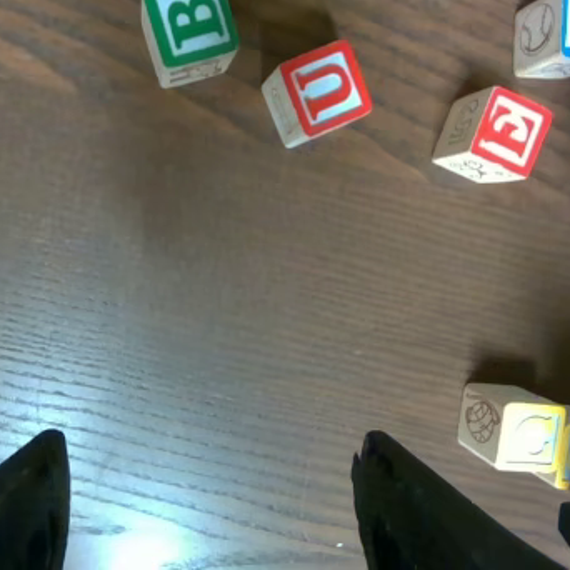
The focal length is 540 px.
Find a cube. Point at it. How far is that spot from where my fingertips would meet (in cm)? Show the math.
Where the fingertips would meet: at (203, 462), depth ≈ 9.5 cm
Cube: at (189, 22), depth ≈ 20.0 cm
Ahead = object depth - fingertip depth = 20.0 - 9.5 = 10.5 cm
Right of the fingertips ≈ -0.6 cm
Down from the fingertips ≈ -12.6 cm
Straight-line distance = √(ahead² + right² + down²) = √(10.5² + (-0.6)² + (-12.6)²) = 16.4 cm
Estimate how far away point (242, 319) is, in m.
0.243
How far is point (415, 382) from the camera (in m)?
0.256
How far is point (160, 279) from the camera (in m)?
0.237
